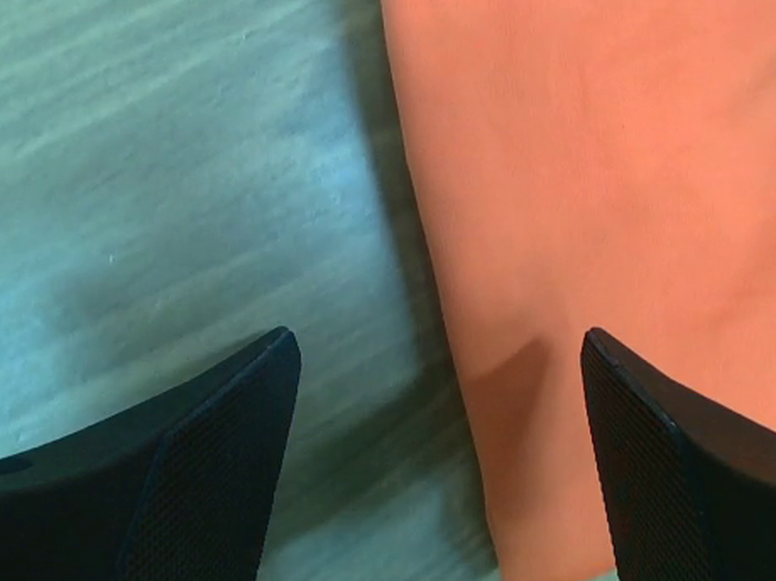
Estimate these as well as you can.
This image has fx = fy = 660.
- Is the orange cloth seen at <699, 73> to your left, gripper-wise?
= no
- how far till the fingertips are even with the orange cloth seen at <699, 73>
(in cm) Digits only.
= 7.6
